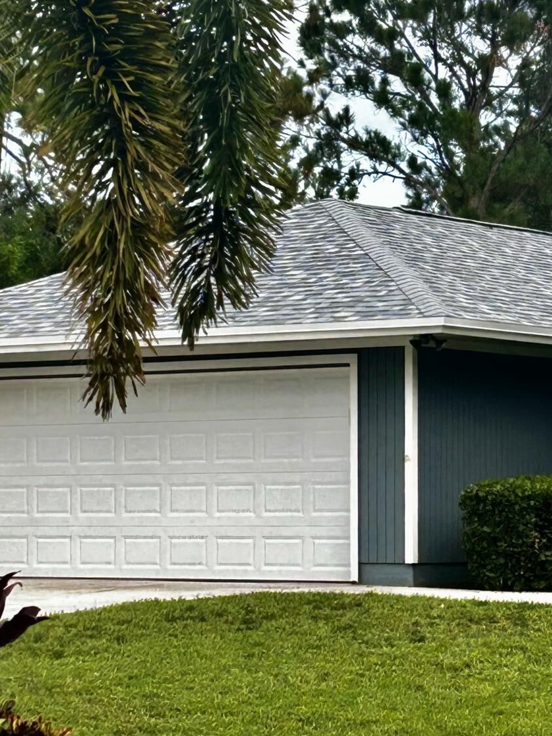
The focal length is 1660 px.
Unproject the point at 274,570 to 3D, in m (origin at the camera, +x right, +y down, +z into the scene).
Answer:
(-0.01, 2.13, 17.50)

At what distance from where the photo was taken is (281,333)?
1700 centimetres

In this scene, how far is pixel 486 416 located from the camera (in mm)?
17692

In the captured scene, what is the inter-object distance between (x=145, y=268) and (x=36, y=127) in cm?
104

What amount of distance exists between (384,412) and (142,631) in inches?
189

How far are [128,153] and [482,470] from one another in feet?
30.8

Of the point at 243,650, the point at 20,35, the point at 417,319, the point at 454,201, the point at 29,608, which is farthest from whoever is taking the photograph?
the point at 454,201

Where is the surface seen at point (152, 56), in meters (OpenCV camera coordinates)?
(-0.70, -1.77, 9.41)

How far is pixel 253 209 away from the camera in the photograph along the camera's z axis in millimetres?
10318

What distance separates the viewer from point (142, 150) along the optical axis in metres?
9.05

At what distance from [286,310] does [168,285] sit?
656 cm

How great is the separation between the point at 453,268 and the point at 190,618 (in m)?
7.51

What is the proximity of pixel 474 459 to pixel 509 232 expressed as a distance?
7157 mm

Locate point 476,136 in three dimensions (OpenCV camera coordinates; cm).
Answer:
(439, -507, 3651)

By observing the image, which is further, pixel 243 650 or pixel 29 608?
pixel 243 650

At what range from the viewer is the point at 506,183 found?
3569 cm

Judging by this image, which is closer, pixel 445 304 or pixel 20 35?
pixel 20 35

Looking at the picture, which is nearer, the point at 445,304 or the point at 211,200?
the point at 211,200

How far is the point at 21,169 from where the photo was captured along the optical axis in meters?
36.6

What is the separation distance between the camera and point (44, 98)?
9349mm

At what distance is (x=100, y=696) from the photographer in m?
10.9

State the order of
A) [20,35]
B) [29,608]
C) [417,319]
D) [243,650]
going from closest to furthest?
[29,608]
[20,35]
[243,650]
[417,319]

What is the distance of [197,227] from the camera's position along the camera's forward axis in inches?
409
